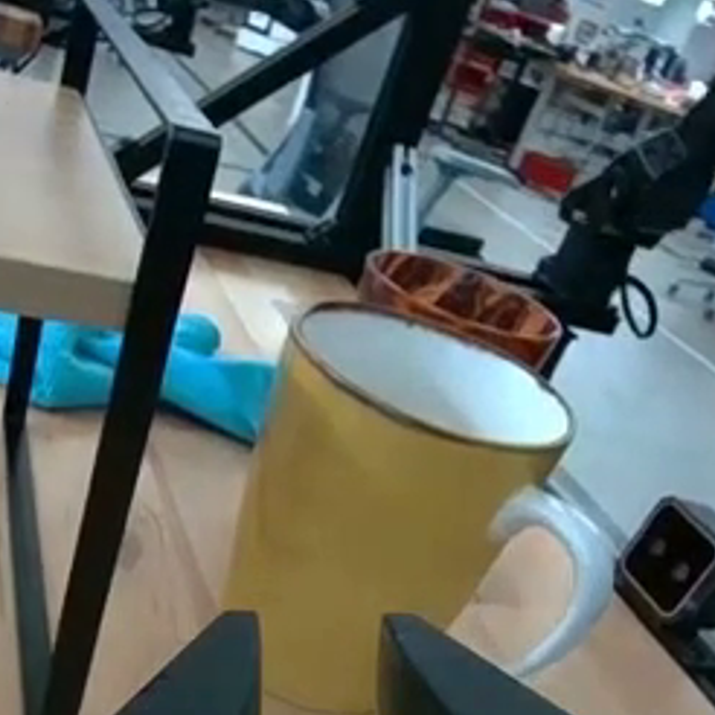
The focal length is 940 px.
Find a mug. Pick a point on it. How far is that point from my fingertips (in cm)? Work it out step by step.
Where the fingertips would meet: pixel (334, 660), depth: about 11.0 cm
Mug: pixel (388, 518), depth: about 27.9 cm
Ahead = object depth - fingertip depth = 27.9 - 11.0 = 16.9 cm
Right of the fingertips: about 3.1 cm
Down from the fingertips: about -1.2 cm
Total distance = sqrt(ahead^2 + right^2 + down^2) = sqrt(16.9^2 + 3.1^2 + (-1.2)^2) = 17.2 cm
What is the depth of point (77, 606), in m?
0.241
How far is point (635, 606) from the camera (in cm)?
44.3
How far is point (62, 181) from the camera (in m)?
0.250
